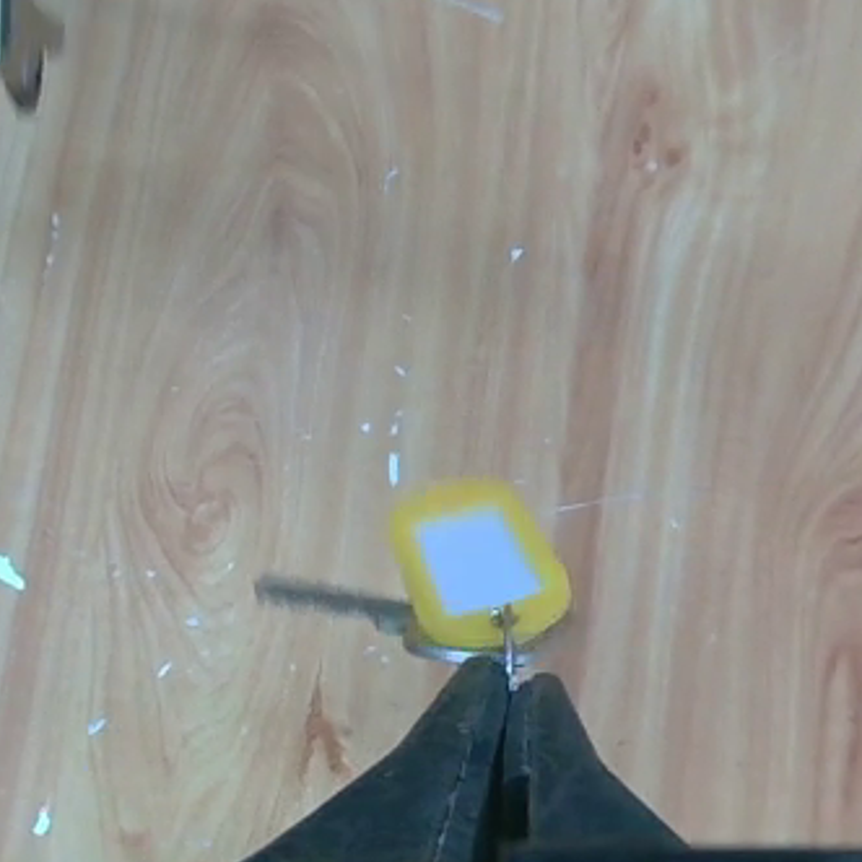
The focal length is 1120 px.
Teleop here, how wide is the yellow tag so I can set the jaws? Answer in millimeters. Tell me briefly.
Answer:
21 millimetres, roughly.
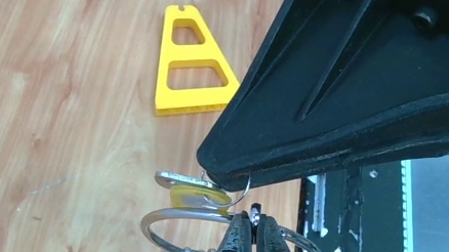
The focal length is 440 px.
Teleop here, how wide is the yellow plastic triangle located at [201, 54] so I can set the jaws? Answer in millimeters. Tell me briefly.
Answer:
70 millimetres, roughly.
